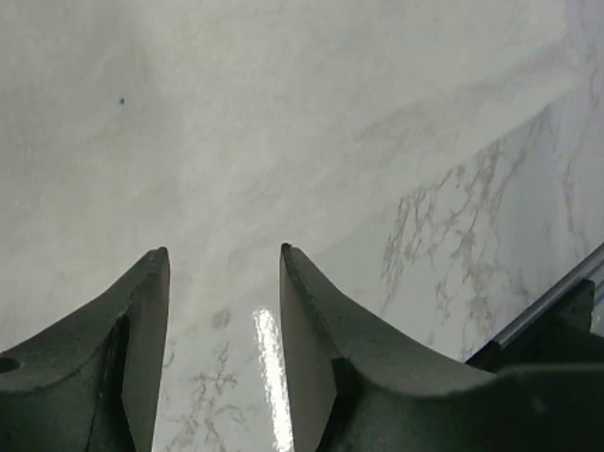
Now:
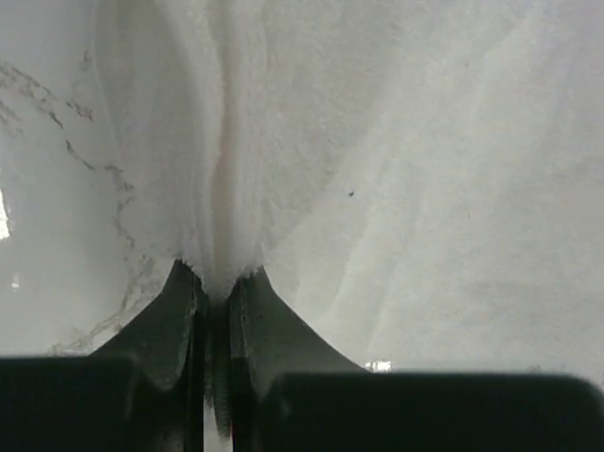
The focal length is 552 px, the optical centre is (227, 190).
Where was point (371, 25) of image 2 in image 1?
out of view
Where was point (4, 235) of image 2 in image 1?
out of view
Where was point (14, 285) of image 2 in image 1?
out of view
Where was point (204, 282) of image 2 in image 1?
on the gripper
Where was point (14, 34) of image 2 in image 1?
out of view
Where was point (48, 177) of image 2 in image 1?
out of view
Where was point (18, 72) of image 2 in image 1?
out of view
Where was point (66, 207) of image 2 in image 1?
out of view
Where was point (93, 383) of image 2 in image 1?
on the gripper
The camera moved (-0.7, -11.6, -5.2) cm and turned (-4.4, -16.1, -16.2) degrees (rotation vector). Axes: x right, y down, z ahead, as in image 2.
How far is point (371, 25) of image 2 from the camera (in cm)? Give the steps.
Same point in image 1: out of view, so can't triangulate
Depth by eye ≈ 21.5 cm
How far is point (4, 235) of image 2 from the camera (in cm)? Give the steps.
Same point in image 1: out of view, so can't triangulate
Depth by eye ≈ 22.7 cm
